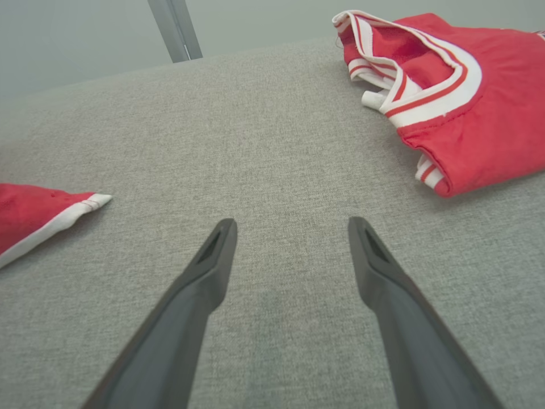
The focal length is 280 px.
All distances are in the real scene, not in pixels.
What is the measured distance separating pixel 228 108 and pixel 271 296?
16.7 centimetres

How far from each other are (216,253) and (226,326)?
54 millimetres

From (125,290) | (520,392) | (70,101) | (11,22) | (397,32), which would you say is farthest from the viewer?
(11,22)

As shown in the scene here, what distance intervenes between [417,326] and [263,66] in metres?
0.28

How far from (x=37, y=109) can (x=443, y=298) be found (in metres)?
0.42

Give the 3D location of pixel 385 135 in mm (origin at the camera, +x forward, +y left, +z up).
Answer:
(189, -78, 47)

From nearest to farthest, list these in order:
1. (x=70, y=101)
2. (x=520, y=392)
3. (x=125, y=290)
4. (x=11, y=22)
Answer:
(x=520, y=392)
(x=125, y=290)
(x=70, y=101)
(x=11, y=22)

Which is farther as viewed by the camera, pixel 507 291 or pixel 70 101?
pixel 70 101

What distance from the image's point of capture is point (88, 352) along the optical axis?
129mm

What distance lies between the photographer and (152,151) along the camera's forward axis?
211 mm

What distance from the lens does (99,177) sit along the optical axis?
0.20 metres

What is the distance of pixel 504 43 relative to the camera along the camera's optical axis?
18.8 centimetres

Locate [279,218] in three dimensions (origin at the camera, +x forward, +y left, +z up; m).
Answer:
(0.157, -0.004, -0.008)

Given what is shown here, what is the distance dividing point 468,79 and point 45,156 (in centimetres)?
32.5

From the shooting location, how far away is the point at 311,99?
23.0 cm

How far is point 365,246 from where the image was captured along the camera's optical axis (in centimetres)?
9.2

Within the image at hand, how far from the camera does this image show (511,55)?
7.02 inches

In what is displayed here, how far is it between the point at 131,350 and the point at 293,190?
0.12 m

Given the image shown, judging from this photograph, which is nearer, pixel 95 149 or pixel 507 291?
pixel 507 291

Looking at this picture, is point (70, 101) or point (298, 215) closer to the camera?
point (298, 215)

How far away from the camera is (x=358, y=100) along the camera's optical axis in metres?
0.22

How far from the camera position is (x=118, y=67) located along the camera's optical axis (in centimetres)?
61.7

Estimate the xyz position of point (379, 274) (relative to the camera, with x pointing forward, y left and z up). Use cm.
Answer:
(8.1, -3.2, -2.1)
